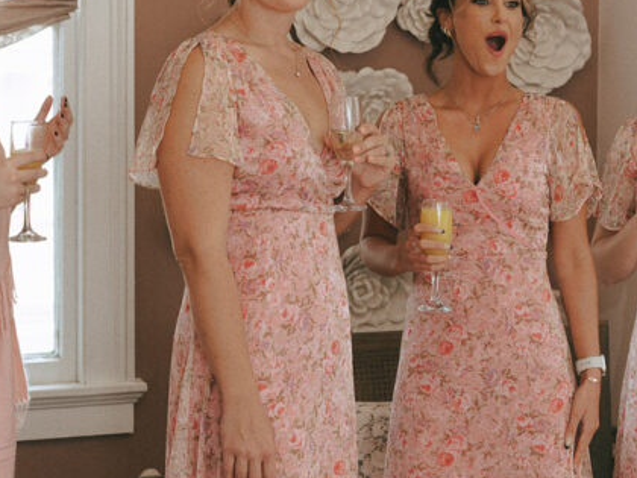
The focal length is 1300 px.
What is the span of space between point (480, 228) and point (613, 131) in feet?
7.10

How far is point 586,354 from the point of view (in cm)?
283

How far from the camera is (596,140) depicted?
16.1 ft

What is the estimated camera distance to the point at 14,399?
2.65 meters

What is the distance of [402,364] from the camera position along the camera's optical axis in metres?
2.87

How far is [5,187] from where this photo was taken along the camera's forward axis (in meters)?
2.41

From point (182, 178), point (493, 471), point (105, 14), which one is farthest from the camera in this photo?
point (105, 14)

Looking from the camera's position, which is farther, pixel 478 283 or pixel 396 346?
pixel 396 346

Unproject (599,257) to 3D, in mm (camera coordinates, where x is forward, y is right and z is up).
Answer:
(3021, 661, -44)

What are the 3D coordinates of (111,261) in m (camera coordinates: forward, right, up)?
(4.18, -0.65, -0.07)

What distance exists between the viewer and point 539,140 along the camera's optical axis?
2811mm

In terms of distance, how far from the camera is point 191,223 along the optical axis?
223cm

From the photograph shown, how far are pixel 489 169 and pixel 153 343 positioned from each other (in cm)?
182

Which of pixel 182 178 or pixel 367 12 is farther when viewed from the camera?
pixel 367 12

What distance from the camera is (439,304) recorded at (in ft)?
8.70

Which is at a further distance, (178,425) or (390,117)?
(390,117)

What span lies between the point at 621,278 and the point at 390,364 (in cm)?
140

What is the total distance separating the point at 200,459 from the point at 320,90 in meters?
0.72

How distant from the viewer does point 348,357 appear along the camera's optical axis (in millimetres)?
2430

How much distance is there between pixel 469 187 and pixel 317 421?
70 cm

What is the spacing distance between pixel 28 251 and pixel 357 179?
2.08m

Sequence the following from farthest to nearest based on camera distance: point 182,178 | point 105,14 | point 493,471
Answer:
point 105,14, point 493,471, point 182,178

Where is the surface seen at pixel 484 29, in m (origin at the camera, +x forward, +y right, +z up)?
(2.83, 0.36, 0.46)
